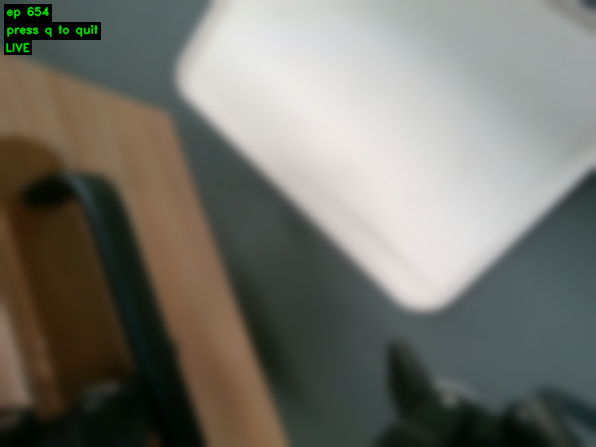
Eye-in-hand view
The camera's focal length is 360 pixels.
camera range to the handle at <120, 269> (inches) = 4.4
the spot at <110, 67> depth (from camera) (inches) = 18.1
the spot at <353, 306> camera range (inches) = 14.5
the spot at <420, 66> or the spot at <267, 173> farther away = spot at <267, 173>
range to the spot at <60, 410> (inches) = 4.7
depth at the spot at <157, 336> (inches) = 4.6
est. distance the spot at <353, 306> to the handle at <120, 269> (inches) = 11.3
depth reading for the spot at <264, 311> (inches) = 15.9
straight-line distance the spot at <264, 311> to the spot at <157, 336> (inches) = 11.6
